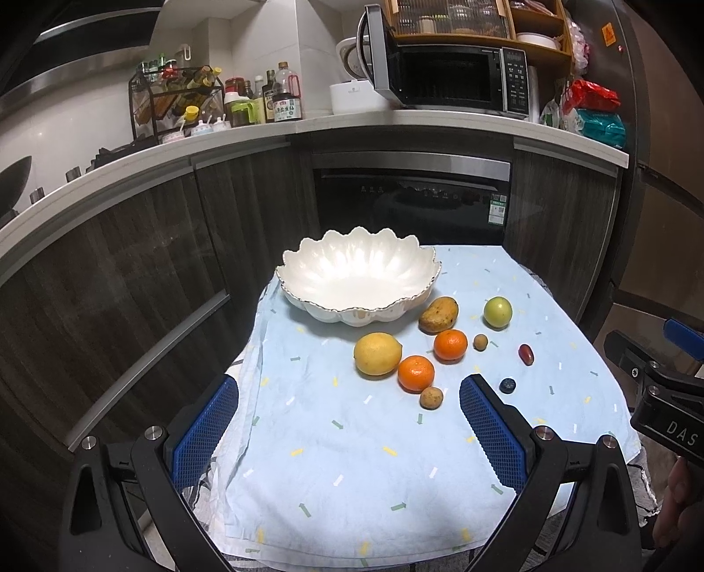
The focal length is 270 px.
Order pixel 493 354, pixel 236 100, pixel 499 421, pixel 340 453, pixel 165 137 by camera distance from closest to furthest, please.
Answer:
pixel 499 421
pixel 340 453
pixel 493 354
pixel 165 137
pixel 236 100

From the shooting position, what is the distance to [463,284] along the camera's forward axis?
1.629ft

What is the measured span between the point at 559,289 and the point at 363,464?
74.5 cm

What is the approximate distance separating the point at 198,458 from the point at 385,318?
0.332 m

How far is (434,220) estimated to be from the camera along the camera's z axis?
71.2cm

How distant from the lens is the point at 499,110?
1.932 ft

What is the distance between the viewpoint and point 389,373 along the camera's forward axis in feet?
1.123

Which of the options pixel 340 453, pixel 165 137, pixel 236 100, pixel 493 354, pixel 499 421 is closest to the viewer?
pixel 499 421

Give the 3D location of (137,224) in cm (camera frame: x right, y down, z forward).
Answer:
(-40.3, -14.6, 38.8)

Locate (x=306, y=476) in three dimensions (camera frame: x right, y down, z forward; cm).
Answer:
(-4.2, 18.0, 23.2)

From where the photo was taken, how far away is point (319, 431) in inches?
10.94

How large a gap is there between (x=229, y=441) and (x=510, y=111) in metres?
1.015

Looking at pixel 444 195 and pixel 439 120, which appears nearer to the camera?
pixel 439 120

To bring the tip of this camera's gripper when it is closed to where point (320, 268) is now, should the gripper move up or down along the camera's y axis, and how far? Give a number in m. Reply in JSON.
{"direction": "up", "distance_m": 0.098}

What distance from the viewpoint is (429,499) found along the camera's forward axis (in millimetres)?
199

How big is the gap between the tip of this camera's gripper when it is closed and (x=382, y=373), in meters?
0.206

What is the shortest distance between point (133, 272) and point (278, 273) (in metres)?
0.303

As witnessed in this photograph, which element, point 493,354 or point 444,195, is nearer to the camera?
point 493,354

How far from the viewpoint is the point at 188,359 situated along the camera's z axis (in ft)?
1.871

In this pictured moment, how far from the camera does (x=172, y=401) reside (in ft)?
1.730

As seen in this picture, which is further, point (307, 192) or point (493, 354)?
point (307, 192)

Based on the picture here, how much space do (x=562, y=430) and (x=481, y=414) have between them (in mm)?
276

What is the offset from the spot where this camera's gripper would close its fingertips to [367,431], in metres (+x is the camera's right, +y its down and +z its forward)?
(0.021, 0.111, 0.144)

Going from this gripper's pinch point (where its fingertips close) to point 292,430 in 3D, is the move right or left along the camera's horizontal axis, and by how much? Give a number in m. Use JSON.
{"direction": "left", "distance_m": 0.063}

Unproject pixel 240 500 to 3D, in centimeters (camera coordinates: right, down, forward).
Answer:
(-11.0, 20.4, 20.3)

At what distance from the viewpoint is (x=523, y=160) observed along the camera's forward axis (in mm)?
498

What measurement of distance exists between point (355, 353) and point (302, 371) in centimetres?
8.0
